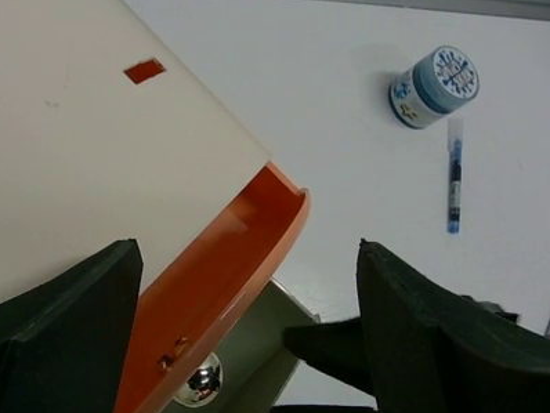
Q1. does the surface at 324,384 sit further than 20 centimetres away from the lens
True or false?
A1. true

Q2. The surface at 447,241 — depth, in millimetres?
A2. around 567 millimetres

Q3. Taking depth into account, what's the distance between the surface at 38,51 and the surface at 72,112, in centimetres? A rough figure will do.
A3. around 2 centimetres

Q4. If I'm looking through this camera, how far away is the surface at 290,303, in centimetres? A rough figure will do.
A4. around 39 centimetres

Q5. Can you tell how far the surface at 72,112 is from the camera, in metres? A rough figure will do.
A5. around 0.17 metres

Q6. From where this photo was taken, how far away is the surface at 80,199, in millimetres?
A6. around 166 millimetres

